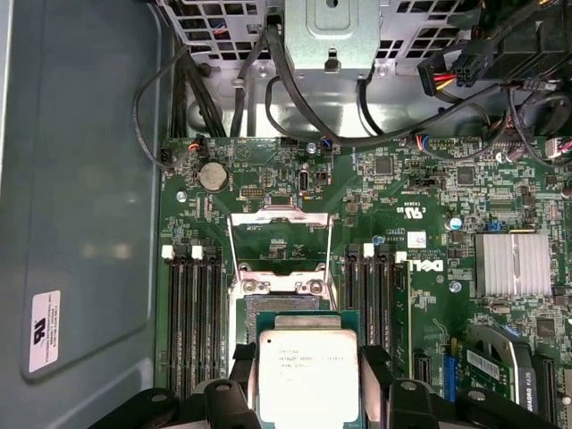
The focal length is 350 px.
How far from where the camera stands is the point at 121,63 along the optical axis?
0.674 feet

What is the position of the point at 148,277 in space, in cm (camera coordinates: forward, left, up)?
(24.6, 9.6, -4.1)

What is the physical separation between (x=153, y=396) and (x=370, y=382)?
0.241 feet

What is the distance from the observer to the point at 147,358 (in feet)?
0.798

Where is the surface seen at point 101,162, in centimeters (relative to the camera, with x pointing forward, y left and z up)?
(18.7, 9.8, 3.0)

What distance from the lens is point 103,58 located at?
0.612 ft

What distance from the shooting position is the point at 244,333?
0.247m

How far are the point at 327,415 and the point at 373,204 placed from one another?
14.9 cm

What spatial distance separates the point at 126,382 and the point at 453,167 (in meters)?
0.262

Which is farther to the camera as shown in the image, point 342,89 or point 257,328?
point 342,89

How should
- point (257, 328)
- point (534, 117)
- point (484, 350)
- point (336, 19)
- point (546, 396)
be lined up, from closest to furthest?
point (257, 328), point (336, 19), point (484, 350), point (546, 396), point (534, 117)

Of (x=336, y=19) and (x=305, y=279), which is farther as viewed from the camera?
(x=305, y=279)

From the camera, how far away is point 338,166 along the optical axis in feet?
0.841

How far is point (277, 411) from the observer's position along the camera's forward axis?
14.5 centimetres

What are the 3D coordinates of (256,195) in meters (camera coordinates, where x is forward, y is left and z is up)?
(0.256, 0.021, 0.017)

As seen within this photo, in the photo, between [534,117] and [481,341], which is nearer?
[481,341]

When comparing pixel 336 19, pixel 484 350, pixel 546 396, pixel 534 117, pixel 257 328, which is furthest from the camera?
pixel 534 117

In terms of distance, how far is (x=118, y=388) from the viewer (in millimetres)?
208

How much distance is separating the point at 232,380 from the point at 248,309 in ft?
0.453

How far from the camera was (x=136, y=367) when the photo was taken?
0.228 meters

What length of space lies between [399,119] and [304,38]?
0.395ft

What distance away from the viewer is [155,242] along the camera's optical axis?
0.253 metres

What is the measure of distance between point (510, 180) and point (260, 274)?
7.51 inches
